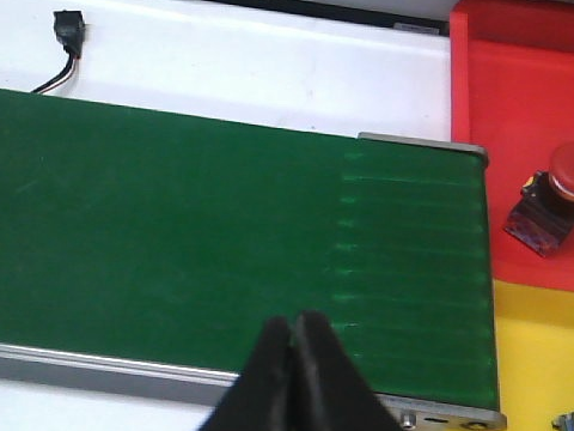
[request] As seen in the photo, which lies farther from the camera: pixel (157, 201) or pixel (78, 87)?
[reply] Pixel (78, 87).
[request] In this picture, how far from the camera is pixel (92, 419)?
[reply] Roughly 12.8 in.
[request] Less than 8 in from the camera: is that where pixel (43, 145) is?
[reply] No.
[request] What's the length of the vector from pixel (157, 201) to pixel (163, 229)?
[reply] Roughly 0.7 in.
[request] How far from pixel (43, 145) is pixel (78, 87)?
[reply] Roughly 4.9 in.
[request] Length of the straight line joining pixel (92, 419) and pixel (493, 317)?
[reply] Roughly 8.6 in.
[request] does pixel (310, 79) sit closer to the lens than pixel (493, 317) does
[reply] No.
